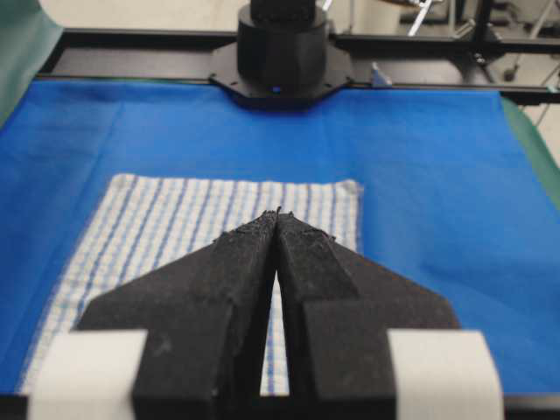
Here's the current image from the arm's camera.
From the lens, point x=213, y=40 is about 26.1 inches away.
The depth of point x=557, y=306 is 3.6 inches.
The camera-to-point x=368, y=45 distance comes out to 26.8 inches.
